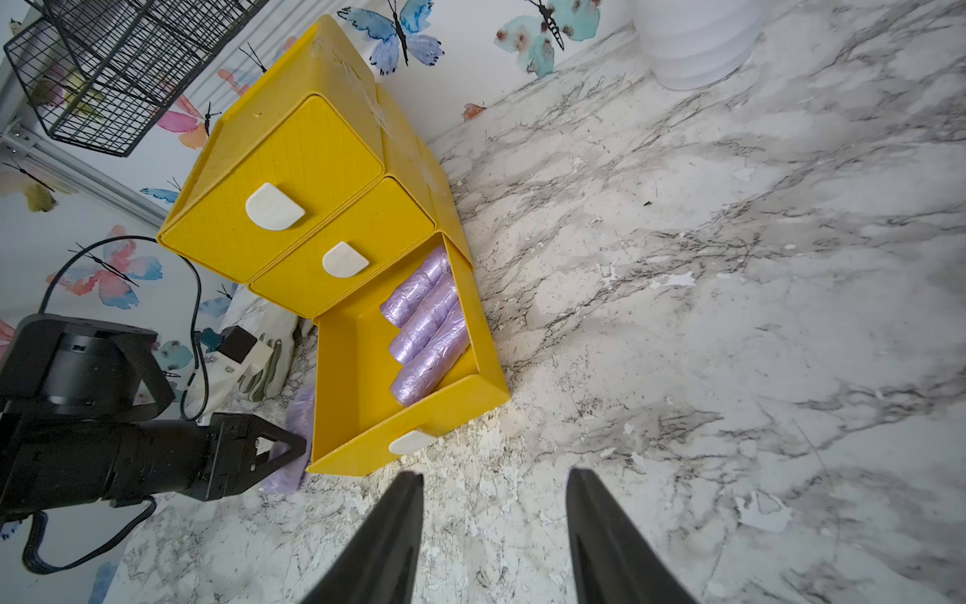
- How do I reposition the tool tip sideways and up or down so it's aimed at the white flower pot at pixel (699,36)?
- 194 mm to the right, then 152 mm up.
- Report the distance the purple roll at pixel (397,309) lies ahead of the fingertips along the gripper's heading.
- Approx. 275 mm.
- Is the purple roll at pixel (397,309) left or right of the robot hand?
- Left.
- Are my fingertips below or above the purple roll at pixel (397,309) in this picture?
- Below.
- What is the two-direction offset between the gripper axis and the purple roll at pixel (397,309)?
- 102 mm to the left, then 92 mm down.
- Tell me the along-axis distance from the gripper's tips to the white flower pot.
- Approx. 319 mm.
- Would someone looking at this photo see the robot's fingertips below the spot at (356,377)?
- Yes.
